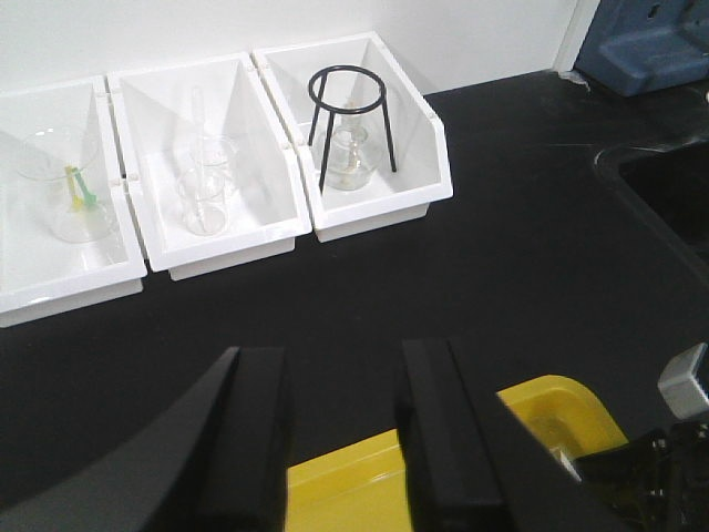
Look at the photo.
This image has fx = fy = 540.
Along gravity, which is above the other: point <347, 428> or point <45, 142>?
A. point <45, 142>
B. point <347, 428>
A. point <45, 142>
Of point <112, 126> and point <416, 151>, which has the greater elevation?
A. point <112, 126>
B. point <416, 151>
A. point <112, 126>
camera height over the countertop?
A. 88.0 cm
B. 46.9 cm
B. 46.9 cm
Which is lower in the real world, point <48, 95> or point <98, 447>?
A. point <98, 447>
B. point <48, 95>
A. point <98, 447>
